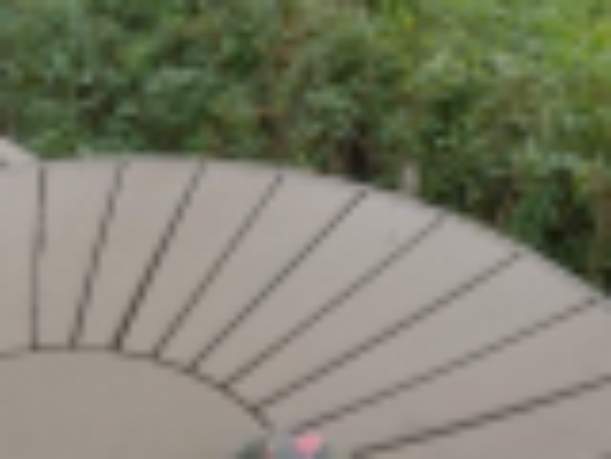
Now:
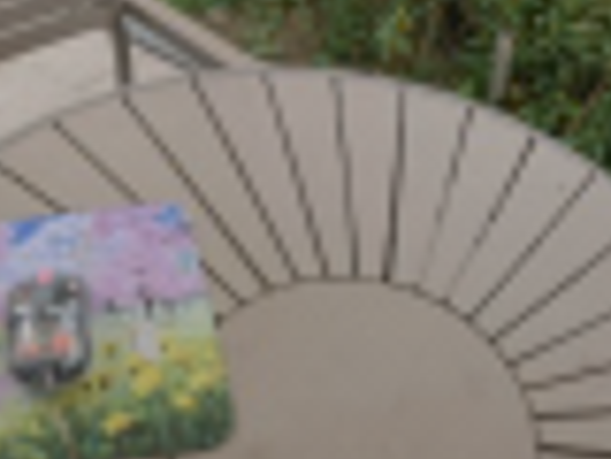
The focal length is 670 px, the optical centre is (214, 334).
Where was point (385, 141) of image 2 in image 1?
[162, 212]
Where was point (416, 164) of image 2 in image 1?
[191, 229]
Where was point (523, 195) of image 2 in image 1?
[333, 248]
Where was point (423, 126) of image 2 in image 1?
[216, 194]
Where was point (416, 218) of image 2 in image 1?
[174, 280]
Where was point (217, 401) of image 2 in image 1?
out of view
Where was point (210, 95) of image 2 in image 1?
out of view
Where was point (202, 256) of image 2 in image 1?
out of view
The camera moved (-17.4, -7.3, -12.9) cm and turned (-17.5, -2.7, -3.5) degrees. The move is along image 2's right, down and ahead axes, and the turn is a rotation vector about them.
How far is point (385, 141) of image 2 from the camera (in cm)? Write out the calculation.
In image 1: (162, 212)
Lens distortion: too large to triangulate
Estimated depth ~ 61.5 cm
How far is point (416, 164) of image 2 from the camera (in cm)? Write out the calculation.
In image 1: (191, 229)
Lens distortion: too large to triangulate
Estimated depth ~ 59.6 cm
